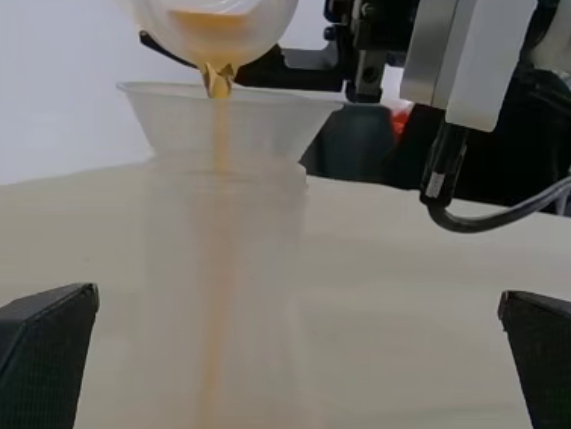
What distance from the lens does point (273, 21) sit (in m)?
0.203

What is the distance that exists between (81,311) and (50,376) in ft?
0.056

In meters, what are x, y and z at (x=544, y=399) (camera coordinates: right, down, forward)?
(0.038, 0.027, 0.087)

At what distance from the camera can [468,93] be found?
0.167 m

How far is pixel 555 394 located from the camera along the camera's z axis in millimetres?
84

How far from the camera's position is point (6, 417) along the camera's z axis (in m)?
0.063

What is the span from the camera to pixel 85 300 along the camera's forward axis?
95mm

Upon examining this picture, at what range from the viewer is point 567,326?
0.083m

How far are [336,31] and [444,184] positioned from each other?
6.6 cm

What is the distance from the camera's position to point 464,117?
17.1cm

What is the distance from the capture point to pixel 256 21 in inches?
7.89

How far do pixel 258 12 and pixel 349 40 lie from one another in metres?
0.035

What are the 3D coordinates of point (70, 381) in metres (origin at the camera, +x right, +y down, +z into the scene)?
(-0.031, 0.024, 0.084)
